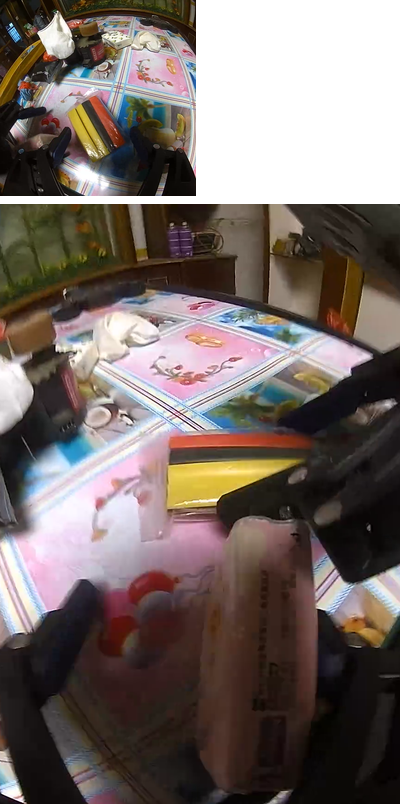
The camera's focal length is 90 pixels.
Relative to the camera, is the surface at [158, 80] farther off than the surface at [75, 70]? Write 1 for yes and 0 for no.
0
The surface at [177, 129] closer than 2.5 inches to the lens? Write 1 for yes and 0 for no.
0
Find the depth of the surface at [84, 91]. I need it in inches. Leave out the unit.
7.2
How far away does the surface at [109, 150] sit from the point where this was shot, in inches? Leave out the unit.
4.1
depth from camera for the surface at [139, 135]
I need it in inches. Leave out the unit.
3.5
